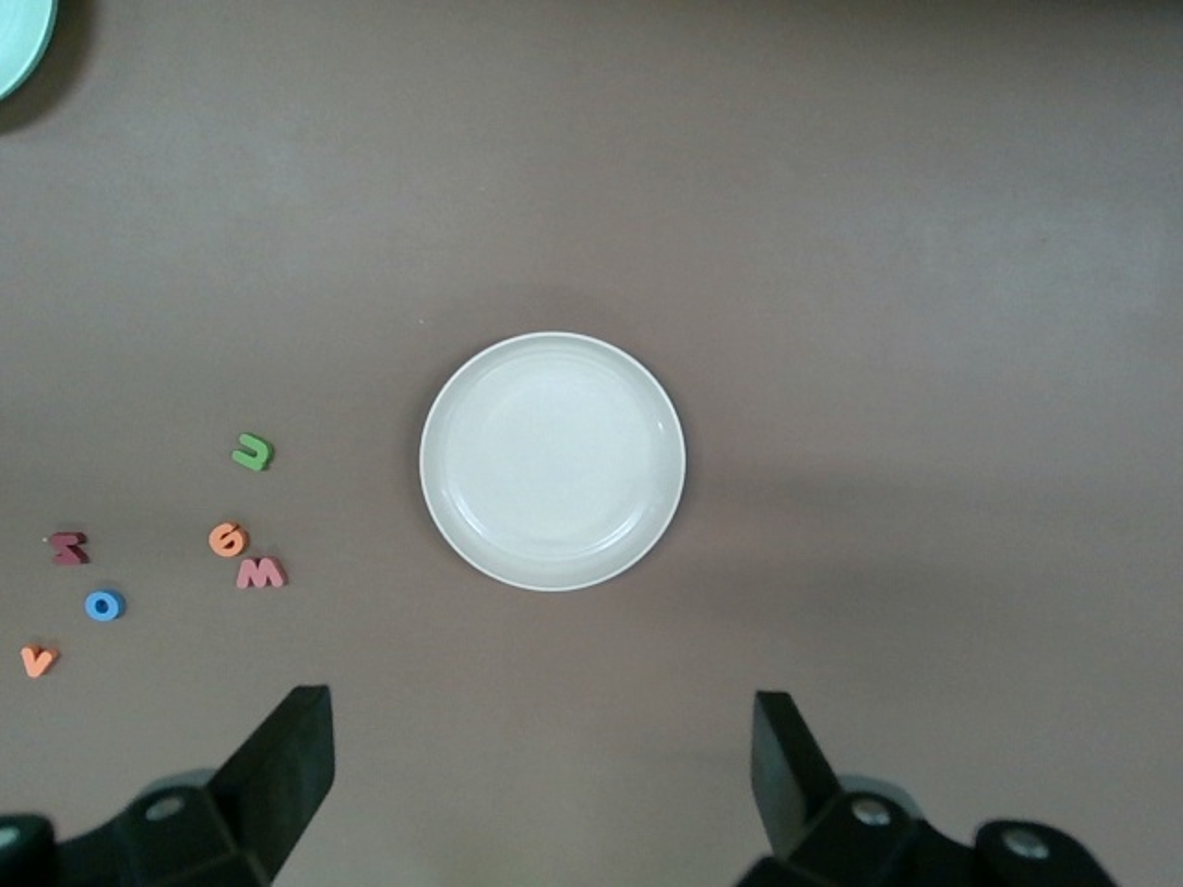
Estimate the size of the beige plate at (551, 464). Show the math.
Actual size ≈ 20.0 cm
Edges: (418, 462), (686, 462)
Size in pixels = 686 - 418 = 268 px
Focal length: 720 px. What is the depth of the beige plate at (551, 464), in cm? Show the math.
Distance from the camera = focal length * actual size / size in pixels = 720 * 20.0 / 268 = 53.7 cm
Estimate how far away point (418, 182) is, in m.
0.516
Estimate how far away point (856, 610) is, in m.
0.594
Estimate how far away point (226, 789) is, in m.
0.112
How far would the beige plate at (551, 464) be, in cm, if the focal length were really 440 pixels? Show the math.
Distance from the camera = focal length * actual size / size in pixels = 440 * 20.0 / 268 = 32.8 cm
